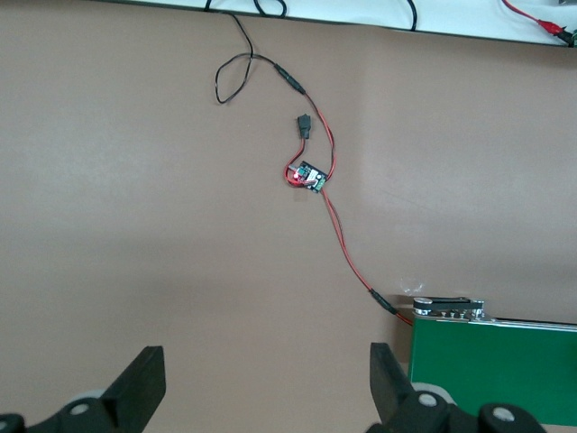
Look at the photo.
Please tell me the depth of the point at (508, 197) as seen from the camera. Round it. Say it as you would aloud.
fifty-nine centimetres
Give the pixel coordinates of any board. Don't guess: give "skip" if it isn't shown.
(308, 176)
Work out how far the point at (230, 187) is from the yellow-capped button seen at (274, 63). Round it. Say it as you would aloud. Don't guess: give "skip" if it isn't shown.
skip
